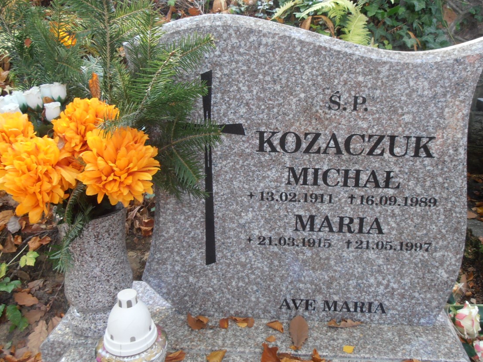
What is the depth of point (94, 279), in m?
0.842
